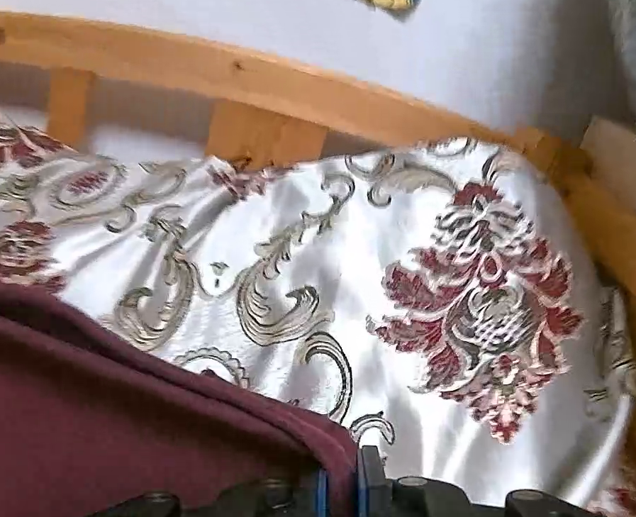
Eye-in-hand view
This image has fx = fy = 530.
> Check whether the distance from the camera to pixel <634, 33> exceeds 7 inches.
yes
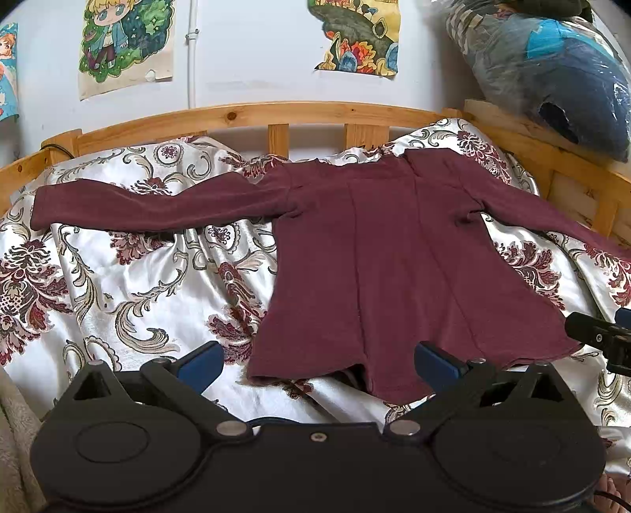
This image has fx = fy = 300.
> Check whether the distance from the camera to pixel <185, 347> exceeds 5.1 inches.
yes
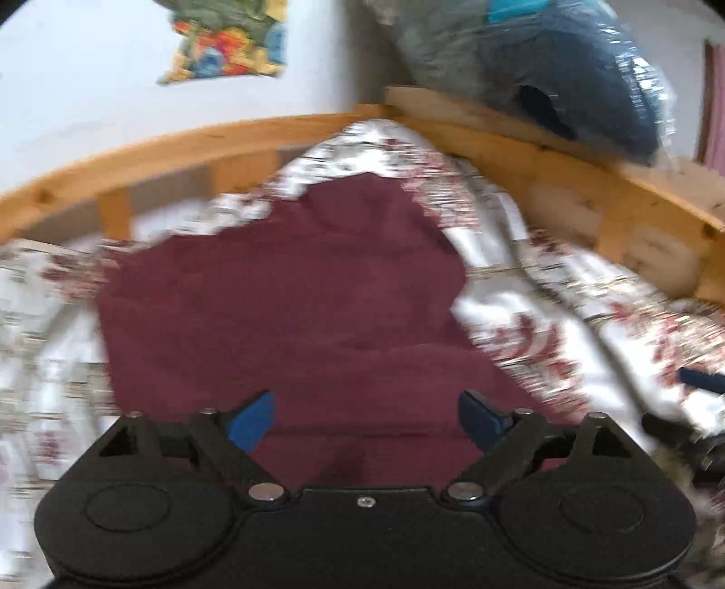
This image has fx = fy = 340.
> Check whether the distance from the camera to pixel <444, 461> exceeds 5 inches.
yes
